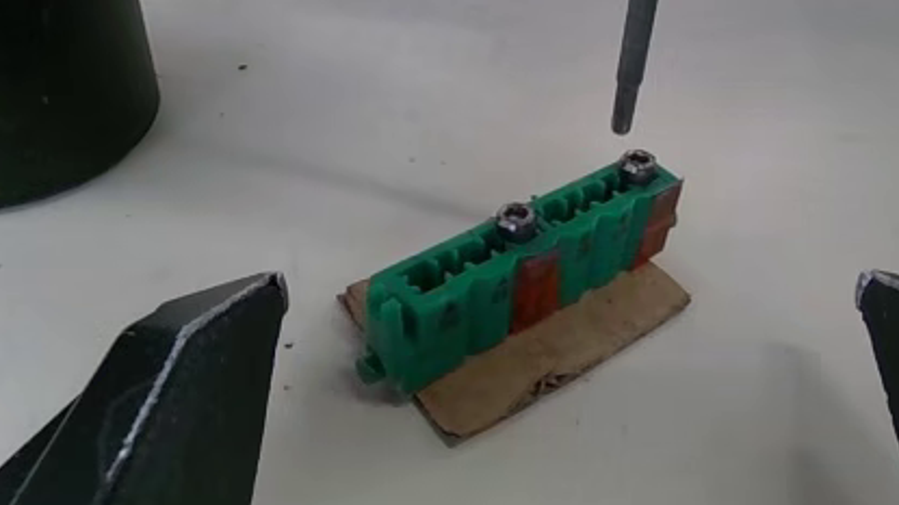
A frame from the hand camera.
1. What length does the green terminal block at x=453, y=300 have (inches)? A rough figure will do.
2 inches
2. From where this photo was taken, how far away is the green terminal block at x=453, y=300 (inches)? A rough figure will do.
4 inches
